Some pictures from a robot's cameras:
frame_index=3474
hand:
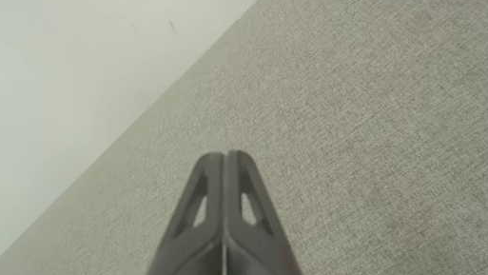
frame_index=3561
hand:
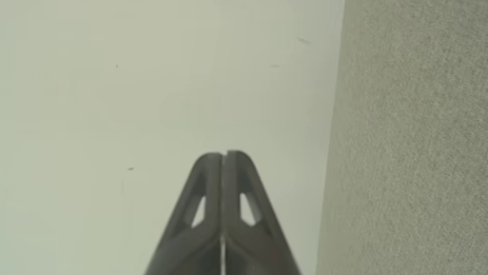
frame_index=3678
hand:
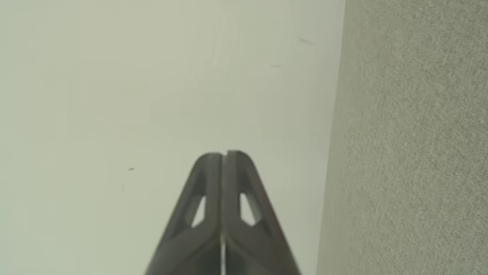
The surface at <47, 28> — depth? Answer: 56.6 cm
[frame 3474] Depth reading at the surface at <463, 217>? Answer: 16.8 cm
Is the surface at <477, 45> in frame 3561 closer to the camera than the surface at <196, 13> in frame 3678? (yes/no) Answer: yes
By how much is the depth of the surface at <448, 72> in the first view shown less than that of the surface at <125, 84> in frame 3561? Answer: 40.6 cm
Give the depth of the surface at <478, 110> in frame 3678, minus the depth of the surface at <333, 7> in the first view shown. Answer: -8.0 cm
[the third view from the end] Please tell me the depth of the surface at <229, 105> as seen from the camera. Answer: 32.5 cm
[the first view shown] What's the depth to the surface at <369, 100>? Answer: 22.8 cm
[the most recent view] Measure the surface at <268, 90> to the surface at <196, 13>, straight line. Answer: 14.0 cm
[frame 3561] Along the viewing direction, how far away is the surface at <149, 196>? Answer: 70.3 cm
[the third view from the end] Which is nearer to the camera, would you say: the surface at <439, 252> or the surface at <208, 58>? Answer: the surface at <439, 252>
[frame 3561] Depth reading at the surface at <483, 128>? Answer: 21.6 cm
